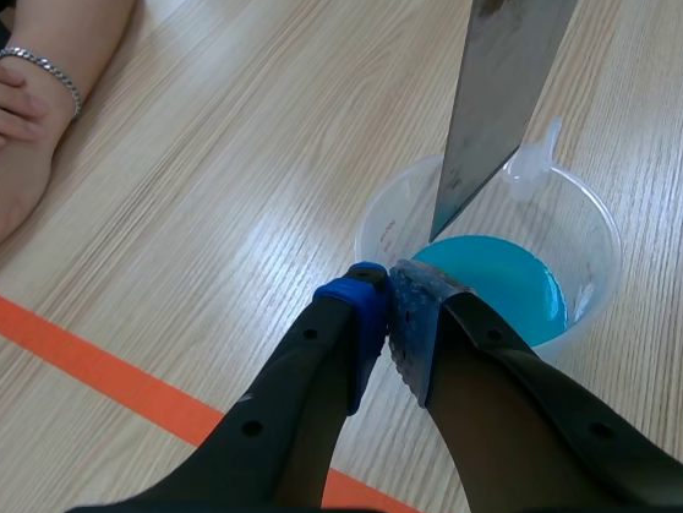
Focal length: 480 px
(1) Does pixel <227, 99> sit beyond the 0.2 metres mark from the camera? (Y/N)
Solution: Y
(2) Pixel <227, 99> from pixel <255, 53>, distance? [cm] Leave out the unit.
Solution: 6.0
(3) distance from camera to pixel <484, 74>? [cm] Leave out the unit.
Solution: 8.9
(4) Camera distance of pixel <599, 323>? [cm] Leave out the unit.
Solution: 23.5
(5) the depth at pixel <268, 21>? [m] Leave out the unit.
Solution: 0.442
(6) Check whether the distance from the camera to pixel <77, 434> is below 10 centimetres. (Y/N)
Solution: N
